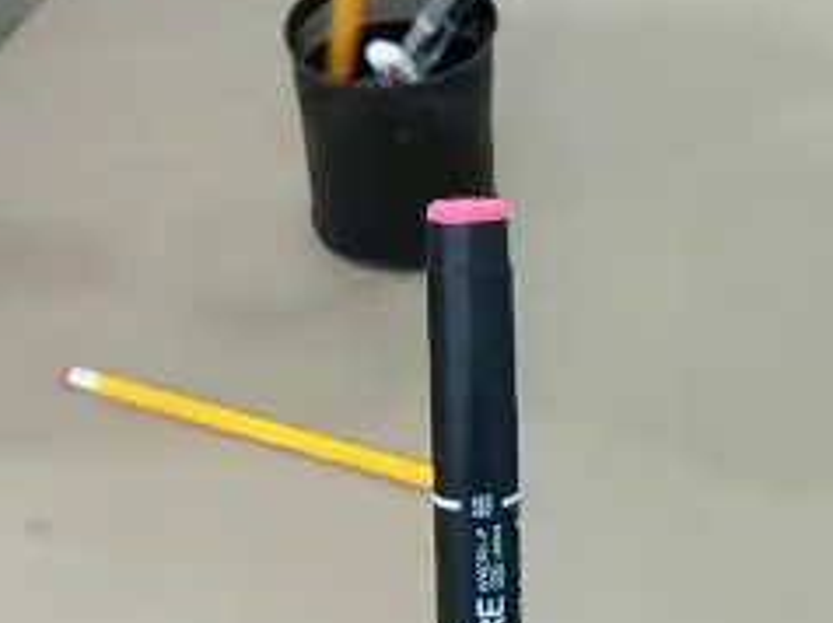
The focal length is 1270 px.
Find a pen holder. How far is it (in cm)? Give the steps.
Pixel: (393, 152)
Opposite edges: (302, 117), (488, 117)
Apparent size = 488 - 302 = 186 px
Physical size ≈ 7.1 cm
Distance = focal length * physical size / apparent size = 1270 * 7.1 / 186 = 48.5 cm
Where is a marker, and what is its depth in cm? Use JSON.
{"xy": [470, 274], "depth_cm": 12.3}
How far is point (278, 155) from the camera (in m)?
0.56
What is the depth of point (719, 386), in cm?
47.9
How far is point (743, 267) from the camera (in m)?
0.52
